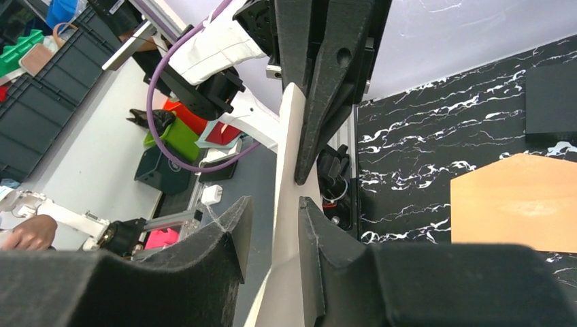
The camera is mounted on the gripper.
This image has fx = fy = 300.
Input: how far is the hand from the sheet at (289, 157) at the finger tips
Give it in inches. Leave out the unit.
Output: 1.1
